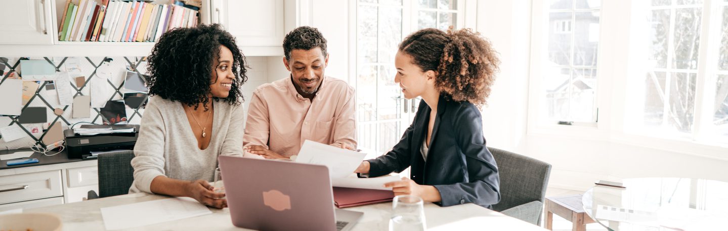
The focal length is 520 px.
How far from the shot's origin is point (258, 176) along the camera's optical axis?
124 centimetres

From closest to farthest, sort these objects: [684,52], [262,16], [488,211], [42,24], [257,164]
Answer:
[257,164]
[488,211]
[42,24]
[262,16]
[684,52]

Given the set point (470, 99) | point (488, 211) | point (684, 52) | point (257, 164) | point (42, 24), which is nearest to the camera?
point (257, 164)

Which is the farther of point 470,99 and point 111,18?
point 111,18

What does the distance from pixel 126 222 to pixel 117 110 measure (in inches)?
81.4

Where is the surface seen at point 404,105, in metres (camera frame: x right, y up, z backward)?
(0.31, 0.07, -3.96)

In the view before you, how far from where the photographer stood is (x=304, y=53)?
227 centimetres

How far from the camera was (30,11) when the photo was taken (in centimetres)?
258

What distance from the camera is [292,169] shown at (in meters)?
1.18

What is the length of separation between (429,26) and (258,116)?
201cm

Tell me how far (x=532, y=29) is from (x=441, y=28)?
0.80 m

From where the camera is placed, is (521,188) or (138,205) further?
(521,188)

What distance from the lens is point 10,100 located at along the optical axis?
2.94 m

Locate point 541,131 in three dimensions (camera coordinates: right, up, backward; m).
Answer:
(1.51, -0.13, -4.42)

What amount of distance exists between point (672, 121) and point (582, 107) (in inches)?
25.8

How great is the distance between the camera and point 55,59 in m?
3.00

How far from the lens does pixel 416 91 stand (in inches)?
73.2

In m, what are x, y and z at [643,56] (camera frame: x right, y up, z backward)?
(2.15, 0.46, -3.99)

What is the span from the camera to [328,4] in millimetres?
3285

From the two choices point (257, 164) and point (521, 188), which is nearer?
point (257, 164)

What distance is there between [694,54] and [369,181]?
3237 millimetres

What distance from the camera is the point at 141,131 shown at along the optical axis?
1.82 meters

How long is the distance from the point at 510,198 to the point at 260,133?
1136 millimetres
